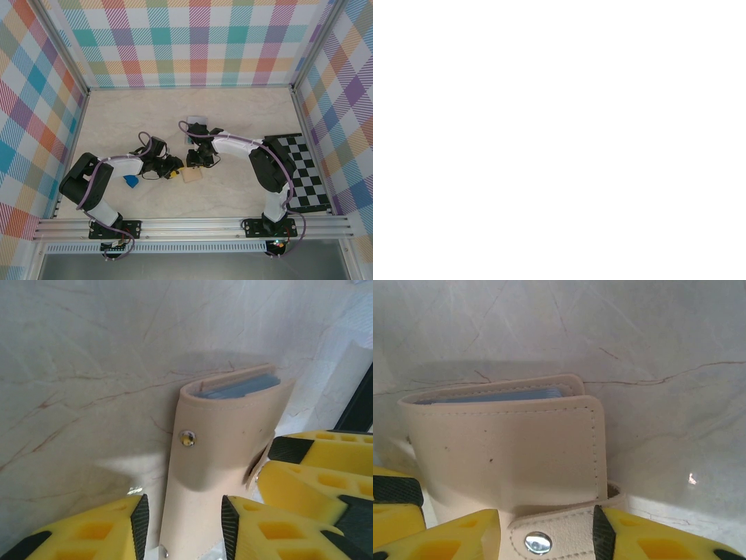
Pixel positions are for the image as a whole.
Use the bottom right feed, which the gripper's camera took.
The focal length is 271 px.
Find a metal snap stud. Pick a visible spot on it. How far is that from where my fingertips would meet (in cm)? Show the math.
Where the fingertips would meet: pixel (547, 522), depth: about 9.3 cm
Metal snap stud: pixel (537, 542), depth: about 9.8 cm
Ahead = object depth - fingertip depth = 9.8 - 9.3 = 0.5 cm
Right of the fingertips: about -0.3 cm
Down from the fingertips: about 0.9 cm
Straight-line distance = sqrt(ahead^2 + right^2 + down^2) = sqrt(0.5^2 + (-0.3)^2 + 0.9^2) = 1.1 cm
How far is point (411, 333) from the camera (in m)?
0.105
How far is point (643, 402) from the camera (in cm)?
8.7
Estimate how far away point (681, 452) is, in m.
0.090
